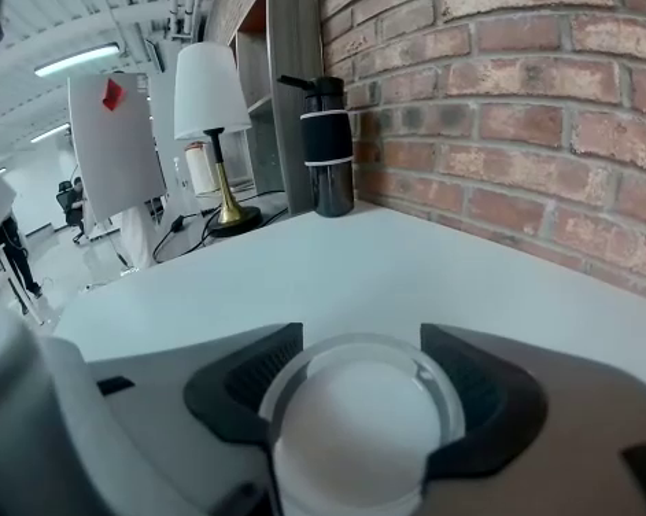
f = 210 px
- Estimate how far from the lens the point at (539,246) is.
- Close to 0.186m.
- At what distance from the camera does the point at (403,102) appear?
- Somewhere near 0.266m.
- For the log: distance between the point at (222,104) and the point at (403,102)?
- I'd say 0.324m.
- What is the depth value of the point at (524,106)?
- Maybe 0.131m.
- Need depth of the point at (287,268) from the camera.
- Somewhere near 0.272m.
